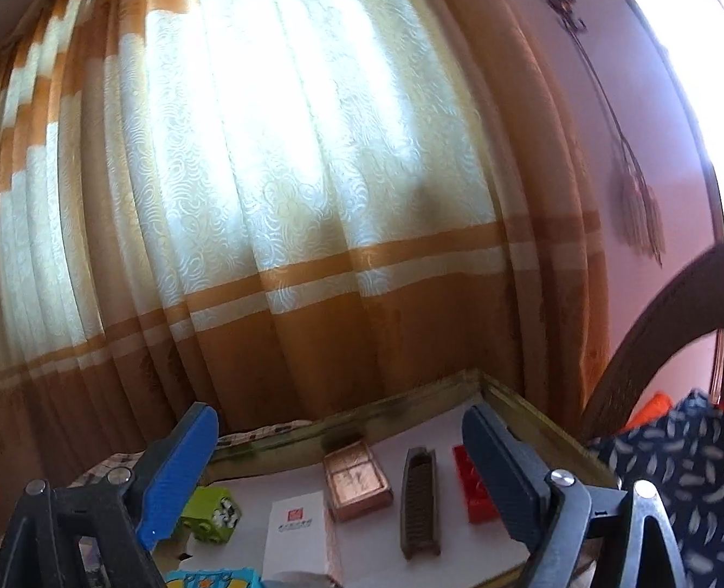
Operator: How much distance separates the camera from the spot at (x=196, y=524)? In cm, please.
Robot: 18.6 cm
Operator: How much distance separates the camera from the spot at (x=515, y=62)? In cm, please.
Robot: 32.0 cm
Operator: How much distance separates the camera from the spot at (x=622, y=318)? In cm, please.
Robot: 49.1 cm
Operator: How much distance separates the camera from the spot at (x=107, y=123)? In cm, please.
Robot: 50.9 cm
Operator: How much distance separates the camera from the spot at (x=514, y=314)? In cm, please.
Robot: 41.2 cm
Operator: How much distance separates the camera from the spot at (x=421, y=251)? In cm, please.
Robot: 49.8 cm
